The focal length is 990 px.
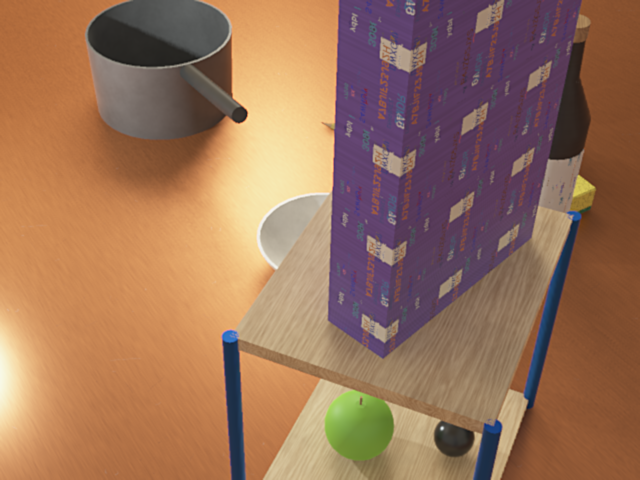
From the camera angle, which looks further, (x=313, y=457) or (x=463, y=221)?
(x=313, y=457)

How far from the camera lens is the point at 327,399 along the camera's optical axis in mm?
1013

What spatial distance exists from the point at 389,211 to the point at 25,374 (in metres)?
0.560

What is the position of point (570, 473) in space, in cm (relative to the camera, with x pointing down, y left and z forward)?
(22.7, -24.3, 96.6)

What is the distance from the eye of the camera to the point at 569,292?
3.794 feet

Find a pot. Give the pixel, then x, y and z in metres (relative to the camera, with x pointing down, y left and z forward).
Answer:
[163,89], at (-0.199, 0.207, 1.314)

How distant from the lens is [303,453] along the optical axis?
96.2cm

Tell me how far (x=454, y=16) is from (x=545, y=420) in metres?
0.558

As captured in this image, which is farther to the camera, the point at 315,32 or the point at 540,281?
the point at 315,32

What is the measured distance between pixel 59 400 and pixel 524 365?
491mm

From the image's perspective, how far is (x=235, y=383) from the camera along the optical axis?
30.48 inches

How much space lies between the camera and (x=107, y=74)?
4.337 ft

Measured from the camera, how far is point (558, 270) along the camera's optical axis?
89.8cm

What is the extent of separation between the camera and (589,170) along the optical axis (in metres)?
1.335

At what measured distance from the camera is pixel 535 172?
0.777 metres

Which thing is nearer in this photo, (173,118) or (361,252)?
(361,252)

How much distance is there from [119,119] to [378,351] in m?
0.750

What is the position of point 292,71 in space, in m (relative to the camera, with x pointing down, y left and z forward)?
(-0.256, 0.042, 1.509)
